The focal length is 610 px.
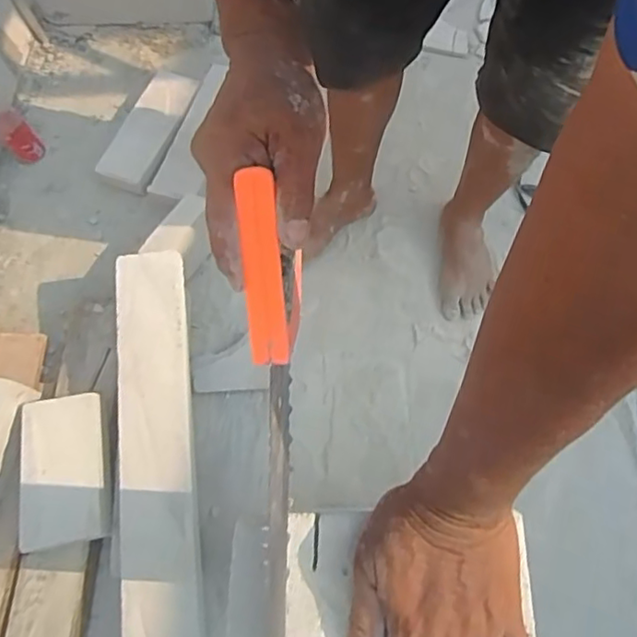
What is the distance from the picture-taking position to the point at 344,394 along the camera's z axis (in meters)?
1.10

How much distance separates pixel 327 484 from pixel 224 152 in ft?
2.64

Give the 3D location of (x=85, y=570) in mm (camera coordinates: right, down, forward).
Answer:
(-343, 362, 1002)

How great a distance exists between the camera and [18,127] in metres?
1.24

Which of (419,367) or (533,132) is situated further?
(419,367)

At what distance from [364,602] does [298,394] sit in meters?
0.71

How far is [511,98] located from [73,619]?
95.9 centimetres

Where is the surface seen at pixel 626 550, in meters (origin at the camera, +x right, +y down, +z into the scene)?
(0.505, 0.367, 1.018)

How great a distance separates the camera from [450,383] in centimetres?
109.4

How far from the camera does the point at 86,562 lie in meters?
1.01

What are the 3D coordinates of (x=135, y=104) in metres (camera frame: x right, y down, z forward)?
(-0.391, -0.467, 1.275)

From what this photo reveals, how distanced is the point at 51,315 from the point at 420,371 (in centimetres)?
69.8

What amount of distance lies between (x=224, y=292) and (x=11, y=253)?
1.471 ft

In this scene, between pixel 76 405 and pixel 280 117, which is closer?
pixel 280 117

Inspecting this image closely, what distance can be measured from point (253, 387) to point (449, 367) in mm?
348

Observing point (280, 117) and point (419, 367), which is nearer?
point (280, 117)

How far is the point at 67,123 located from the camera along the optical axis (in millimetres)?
1317

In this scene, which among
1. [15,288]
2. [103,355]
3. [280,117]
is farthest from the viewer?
[15,288]

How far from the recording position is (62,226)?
1243 mm

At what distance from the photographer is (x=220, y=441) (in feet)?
3.58

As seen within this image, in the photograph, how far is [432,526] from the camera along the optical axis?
388mm

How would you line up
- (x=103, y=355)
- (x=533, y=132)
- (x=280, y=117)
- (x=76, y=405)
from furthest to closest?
1. (x=103, y=355)
2. (x=76, y=405)
3. (x=533, y=132)
4. (x=280, y=117)

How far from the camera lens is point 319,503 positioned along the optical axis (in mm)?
1040
